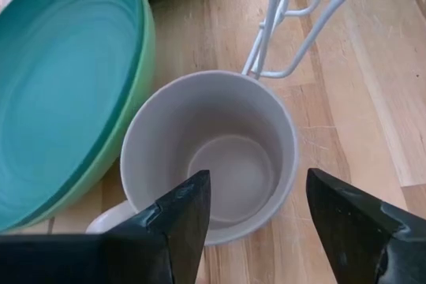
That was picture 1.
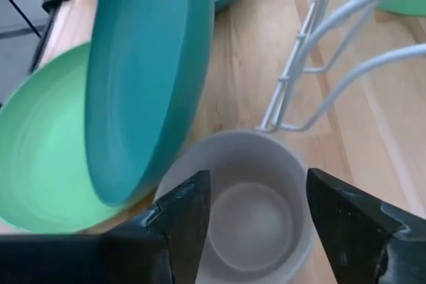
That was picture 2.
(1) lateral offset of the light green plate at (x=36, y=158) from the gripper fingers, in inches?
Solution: left 10.0 in
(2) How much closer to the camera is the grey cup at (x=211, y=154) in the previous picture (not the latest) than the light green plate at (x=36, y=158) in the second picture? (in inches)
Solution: 2.6 in
